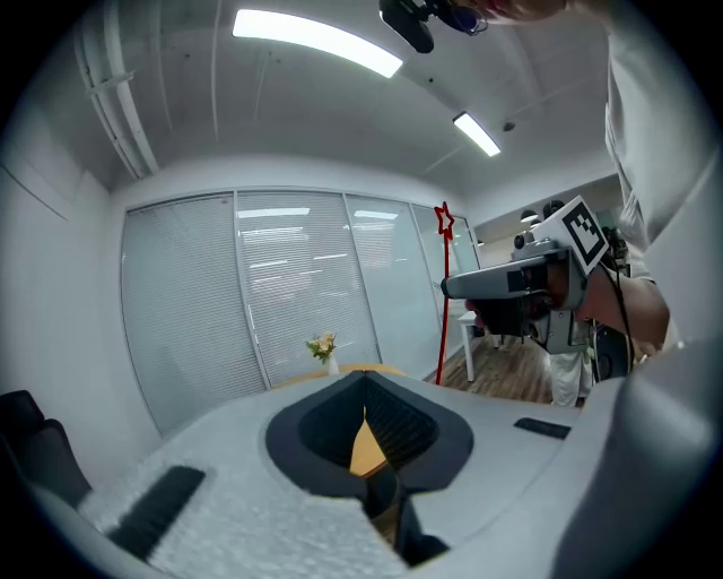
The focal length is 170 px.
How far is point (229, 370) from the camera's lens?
1.033 meters

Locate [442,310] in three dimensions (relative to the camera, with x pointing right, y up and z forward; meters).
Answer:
(1.128, -0.312, 2.266)

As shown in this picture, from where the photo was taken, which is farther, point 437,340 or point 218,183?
point 437,340

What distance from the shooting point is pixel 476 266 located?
3.036 m

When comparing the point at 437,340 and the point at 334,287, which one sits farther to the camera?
the point at 437,340

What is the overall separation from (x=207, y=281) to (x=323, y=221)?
45.25 inches

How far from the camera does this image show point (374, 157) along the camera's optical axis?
2061mm

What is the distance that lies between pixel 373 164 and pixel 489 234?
314.9 cm

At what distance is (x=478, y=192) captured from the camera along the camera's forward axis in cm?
283.0

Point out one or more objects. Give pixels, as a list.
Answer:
- stick [444, 327]

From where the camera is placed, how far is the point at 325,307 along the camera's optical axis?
149.9cm

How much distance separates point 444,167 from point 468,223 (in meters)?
1.278

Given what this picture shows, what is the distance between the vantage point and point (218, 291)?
1078 millimetres

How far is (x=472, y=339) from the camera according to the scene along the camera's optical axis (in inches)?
98.14

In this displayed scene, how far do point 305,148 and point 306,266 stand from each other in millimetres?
1420

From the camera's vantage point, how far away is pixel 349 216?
1743 millimetres

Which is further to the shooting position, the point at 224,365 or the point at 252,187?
the point at 252,187

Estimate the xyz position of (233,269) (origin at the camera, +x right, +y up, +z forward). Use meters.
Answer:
(-1.017, 0.147, 1.156)
